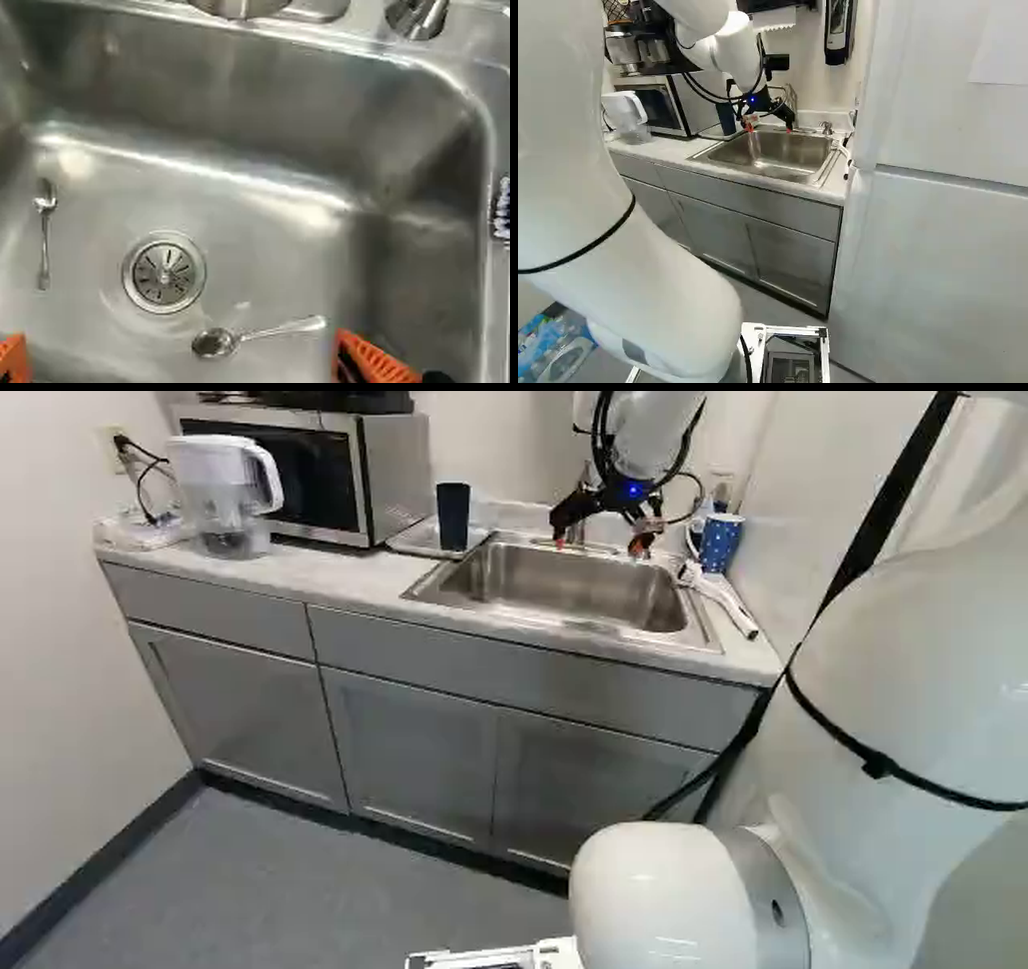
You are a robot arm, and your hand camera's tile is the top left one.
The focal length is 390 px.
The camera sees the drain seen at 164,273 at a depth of 52 cm.
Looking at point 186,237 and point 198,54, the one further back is point 186,237.
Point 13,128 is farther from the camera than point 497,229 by 15 cm.
